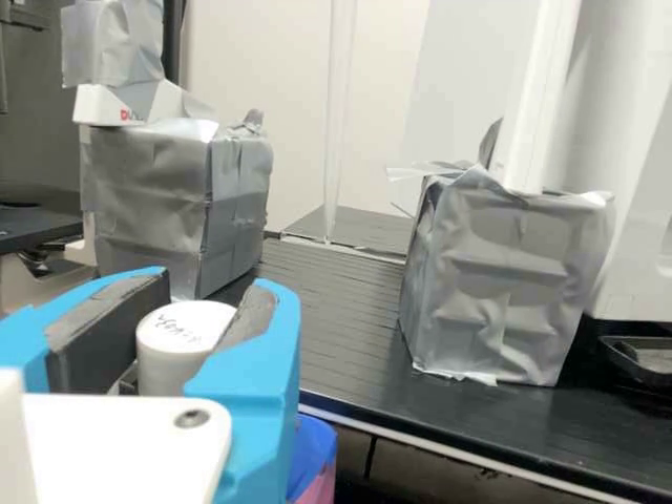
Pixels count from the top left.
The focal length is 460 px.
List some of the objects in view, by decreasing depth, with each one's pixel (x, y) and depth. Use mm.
1. silver tape covered box: [186, 196], 300 mm
2. silver tape covered box: [113, 43], 286 mm
3. black plastic tray: [648, 360], 274 mm
4. silver tape covered box: [498, 282], 259 mm

